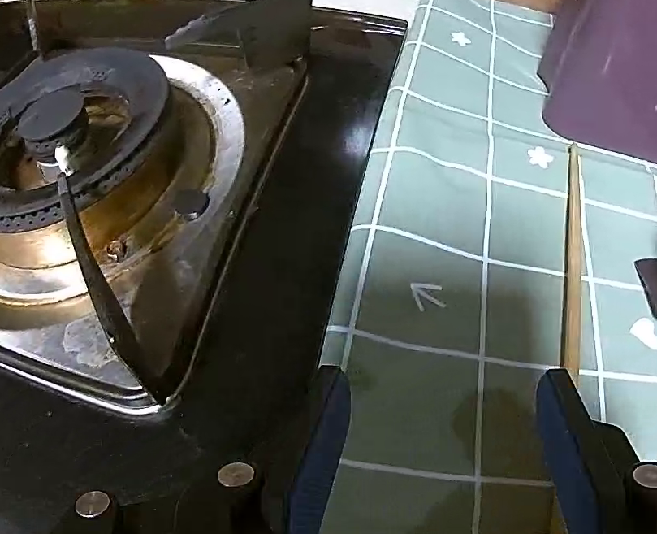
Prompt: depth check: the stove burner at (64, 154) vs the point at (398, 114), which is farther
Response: The point at (398, 114).

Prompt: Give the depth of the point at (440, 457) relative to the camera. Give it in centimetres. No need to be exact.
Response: 16 cm.

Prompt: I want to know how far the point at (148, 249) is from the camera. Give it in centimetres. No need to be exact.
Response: 19 cm.

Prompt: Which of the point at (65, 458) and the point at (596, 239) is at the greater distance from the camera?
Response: The point at (596, 239).

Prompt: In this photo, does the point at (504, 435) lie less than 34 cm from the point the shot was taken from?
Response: Yes.

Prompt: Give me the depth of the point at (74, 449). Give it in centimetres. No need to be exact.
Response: 15 cm.

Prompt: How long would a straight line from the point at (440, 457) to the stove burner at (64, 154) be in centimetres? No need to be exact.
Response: 19 cm.

